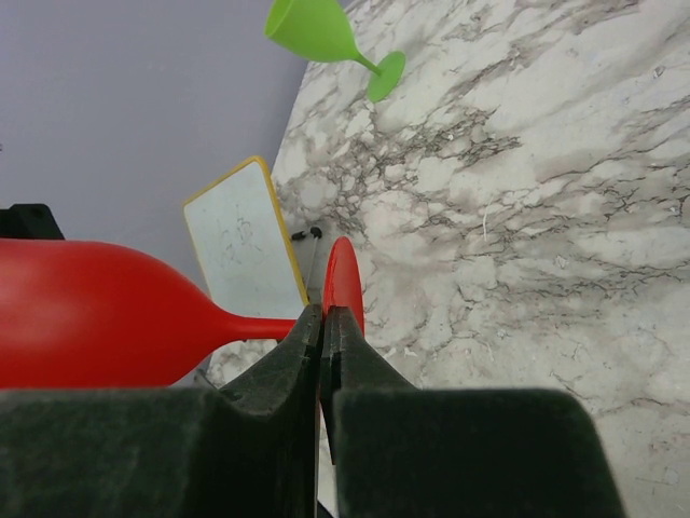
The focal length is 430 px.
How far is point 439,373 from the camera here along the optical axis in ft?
1.18

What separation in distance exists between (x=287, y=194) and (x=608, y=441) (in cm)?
58.7

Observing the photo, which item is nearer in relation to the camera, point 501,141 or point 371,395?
point 371,395

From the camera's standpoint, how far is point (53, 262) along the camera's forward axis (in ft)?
0.57

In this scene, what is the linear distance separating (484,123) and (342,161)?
0.805 ft

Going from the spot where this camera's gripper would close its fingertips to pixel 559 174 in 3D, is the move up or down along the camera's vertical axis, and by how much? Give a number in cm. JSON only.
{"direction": "up", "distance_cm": 8.5}

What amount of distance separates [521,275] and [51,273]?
0.30 m

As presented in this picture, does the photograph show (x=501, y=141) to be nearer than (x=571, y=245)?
No

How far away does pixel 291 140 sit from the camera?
787 millimetres

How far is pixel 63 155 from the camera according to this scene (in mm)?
669

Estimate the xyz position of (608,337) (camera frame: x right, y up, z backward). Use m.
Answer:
(0.164, -0.048, -0.264)

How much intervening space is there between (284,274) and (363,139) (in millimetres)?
217

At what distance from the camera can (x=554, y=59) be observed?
1.186 feet

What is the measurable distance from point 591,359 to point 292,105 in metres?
0.77

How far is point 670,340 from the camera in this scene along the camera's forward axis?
23.8 cm

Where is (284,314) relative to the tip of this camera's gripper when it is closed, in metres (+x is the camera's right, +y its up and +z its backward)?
(-0.073, -0.049, -0.388)

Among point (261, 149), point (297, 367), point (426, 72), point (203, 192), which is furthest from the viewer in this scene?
point (261, 149)

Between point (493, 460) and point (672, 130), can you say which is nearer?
point (493, 460)

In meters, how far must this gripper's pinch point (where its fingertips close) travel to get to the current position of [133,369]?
0.08

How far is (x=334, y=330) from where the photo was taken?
115mm

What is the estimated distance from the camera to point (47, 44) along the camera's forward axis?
65.0 cm

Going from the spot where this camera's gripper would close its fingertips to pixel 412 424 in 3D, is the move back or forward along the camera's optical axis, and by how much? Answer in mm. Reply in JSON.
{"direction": "back", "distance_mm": 116}

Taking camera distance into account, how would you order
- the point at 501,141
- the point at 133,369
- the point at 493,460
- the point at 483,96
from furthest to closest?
the point at 483,96, the point at 501,141, the point at 133,369, the point at 493,460

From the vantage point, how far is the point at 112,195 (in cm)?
71.1

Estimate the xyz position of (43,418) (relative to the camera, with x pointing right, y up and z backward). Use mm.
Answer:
(-24, -12, -33)

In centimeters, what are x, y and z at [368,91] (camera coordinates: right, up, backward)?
(3.0, 24.3, -60.8)

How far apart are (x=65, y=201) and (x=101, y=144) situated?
0.363ft
